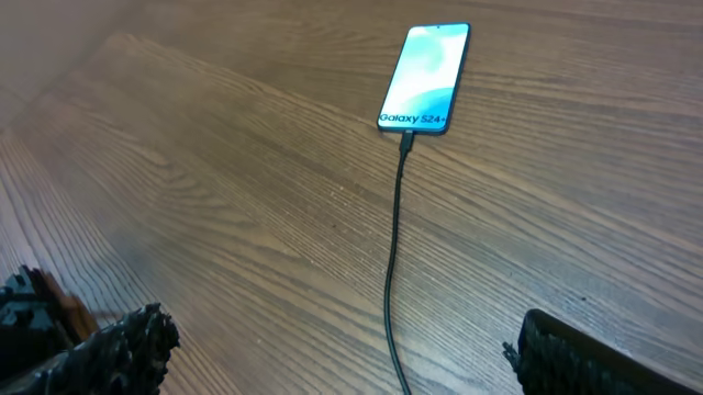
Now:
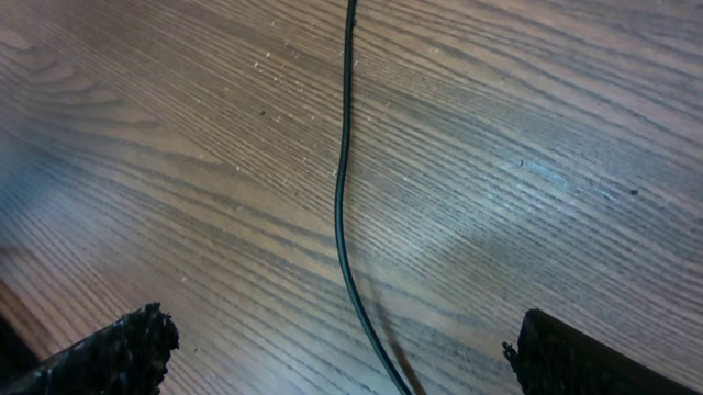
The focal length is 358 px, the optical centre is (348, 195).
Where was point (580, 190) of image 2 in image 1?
[550, 295]
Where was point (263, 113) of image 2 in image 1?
[334, 226]
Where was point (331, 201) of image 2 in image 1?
[379, 290]
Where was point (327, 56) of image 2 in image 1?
[383, 194]
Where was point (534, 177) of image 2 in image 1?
[519, 284]
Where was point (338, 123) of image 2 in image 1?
[388, 238]
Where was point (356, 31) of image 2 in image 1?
[403, 180]
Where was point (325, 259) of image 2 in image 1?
[373, 332]
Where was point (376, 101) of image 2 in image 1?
[414, 226]
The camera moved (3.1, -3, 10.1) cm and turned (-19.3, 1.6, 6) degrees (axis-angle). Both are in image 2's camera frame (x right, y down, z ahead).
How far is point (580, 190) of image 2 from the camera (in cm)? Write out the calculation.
In image 1: (550, 295)
Lens distortion: small
Without the rotation = (550, 295) rotated by (19.3, -1.6, -6) degrees = (535, 151)
Parallax in x = 535 − 580 = -45 px
Pixels from centre = 535 − 348 = 187 px
Depth = (focal length × move right − pixels from centre × move ahead) / parallax = (358 × 3.1 − 187 × 10.1) / (-45) = (1109.8 − 1888.7) / (-45) = -778.9 / (-45) = 17.3 cm
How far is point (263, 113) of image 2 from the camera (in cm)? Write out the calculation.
In image 1: (334, 226)
Lens distortion: small
Without the rotation = (334, 226) rotated by (19.3, -1.6, -6) degrees = (320, 105)
Parallax in x = 320 − 263 = 57 px
Pixels from centre = 320 − 348 = -28 px
Depth = (focal length × move right − pixels from centre × move ahead) / parallax = (358 × 3.1 − (-28) × 10.1) / 57 = (1109.8 − (-282.8)) / 57 = 1392.6 / 57 = 24.4 cm
